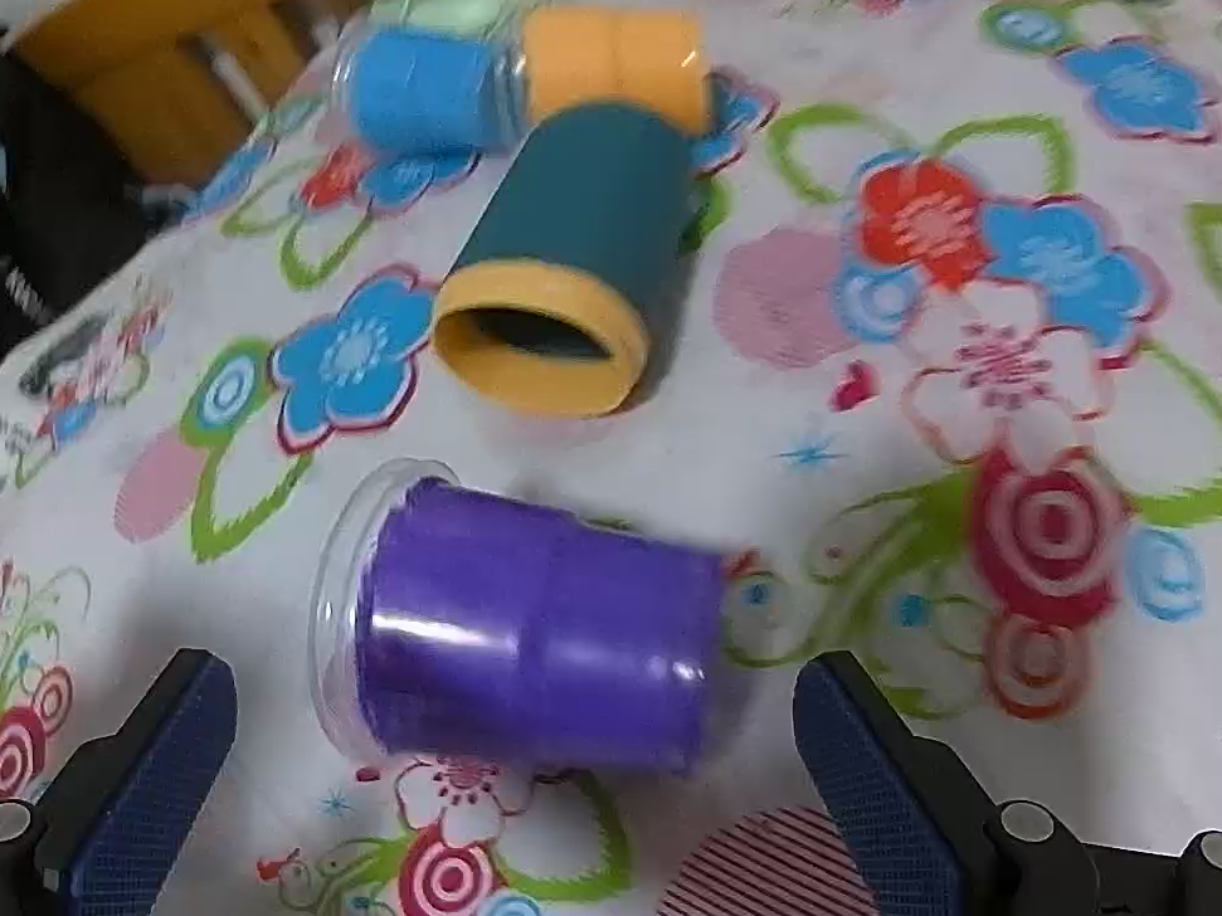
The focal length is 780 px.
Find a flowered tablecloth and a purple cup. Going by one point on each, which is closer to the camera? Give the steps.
Flowered tablecloth: at (1149, 722), depth ~ 13.3 cm
Purple cup: at (532, 634), depth ~ 15.5 cm
Depths: 13.3 < 15.5
Closer: flowered tablecloth
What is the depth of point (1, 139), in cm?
74.5
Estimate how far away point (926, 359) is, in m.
0.212
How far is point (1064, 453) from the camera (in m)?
0.178
